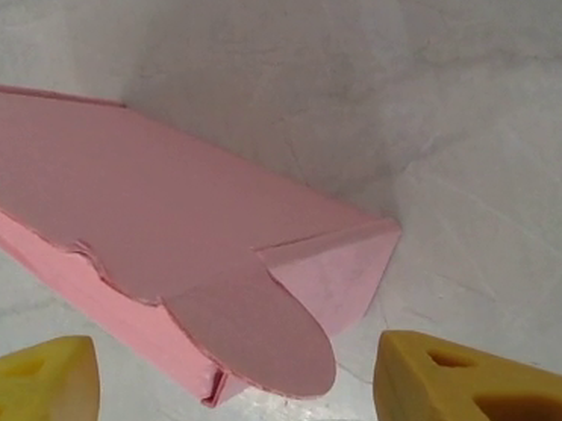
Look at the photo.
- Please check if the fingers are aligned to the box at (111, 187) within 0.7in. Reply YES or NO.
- NO
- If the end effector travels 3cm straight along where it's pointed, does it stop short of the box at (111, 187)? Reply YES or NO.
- YES
